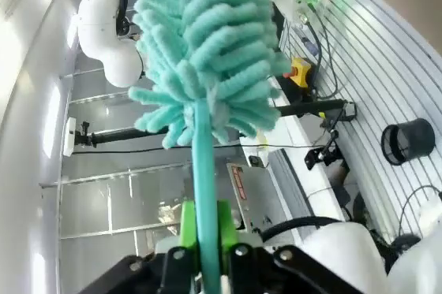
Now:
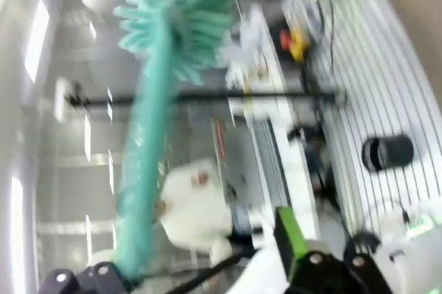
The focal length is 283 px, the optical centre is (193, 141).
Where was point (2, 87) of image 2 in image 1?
[19, 162]
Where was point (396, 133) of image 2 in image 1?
[411, 119]
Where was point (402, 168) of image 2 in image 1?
[428, 155]
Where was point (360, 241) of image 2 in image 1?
[402, 248]
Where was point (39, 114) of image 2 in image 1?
[58, 191]
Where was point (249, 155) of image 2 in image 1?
[271, 197]
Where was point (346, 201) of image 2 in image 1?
[378, 212]
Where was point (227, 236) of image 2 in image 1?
hidden
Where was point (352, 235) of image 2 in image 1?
[392, 245]
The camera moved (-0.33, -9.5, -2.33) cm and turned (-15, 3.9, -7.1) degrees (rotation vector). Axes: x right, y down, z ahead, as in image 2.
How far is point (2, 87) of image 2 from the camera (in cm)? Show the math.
In image 1: (19, 162)
Lens distortion: too large to triangulate
Depth by eye ≈ 209.1 cm
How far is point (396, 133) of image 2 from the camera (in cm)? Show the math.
In image 1: (411, 119)
Lens distortion: too large to triangulate
Depth by eye ≈ 51.6 cm
